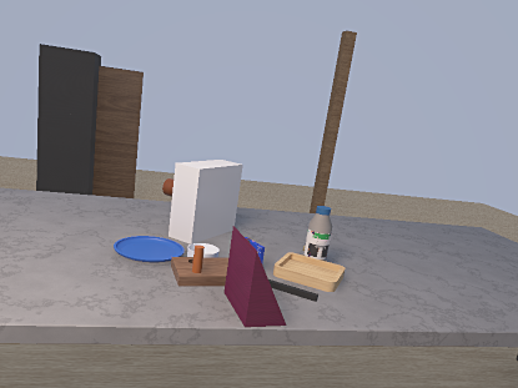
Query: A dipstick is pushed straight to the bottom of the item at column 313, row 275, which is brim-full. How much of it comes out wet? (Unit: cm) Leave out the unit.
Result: 1.2
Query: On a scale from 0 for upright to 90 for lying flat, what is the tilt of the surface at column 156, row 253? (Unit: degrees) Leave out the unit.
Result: 86
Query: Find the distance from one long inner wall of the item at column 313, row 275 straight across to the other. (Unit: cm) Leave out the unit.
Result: 8.9
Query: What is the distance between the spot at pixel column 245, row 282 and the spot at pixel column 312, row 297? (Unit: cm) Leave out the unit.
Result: 16.8
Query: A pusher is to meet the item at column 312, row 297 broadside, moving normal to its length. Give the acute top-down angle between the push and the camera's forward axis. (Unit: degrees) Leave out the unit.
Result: 23
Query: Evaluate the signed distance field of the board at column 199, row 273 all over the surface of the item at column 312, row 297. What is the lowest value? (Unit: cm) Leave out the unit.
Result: 2.2
